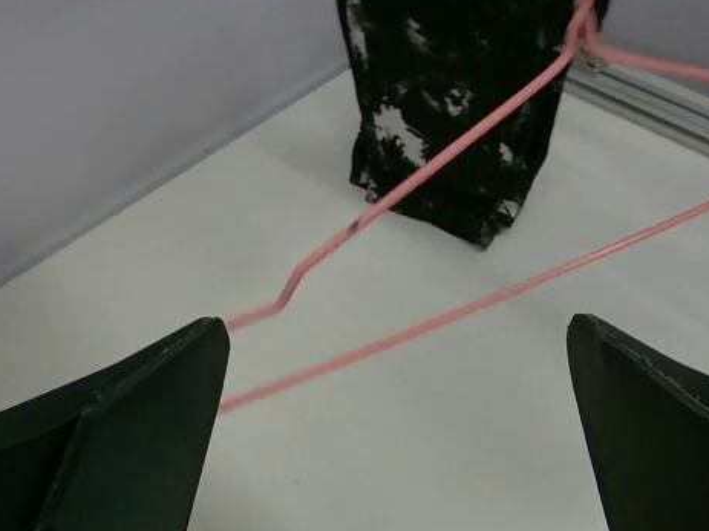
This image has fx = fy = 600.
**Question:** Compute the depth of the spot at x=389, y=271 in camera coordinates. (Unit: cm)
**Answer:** About 67.7 centimetres

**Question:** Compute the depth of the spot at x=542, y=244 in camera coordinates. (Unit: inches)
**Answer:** About 26.7 inches

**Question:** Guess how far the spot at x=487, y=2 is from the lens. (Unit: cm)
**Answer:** About 50.5 centimetres

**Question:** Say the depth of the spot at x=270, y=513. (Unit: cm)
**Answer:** About 53.3 centimetres

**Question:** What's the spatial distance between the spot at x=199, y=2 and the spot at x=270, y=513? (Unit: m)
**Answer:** About 0.582 metres

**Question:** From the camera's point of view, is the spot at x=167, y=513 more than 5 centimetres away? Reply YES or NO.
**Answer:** YES

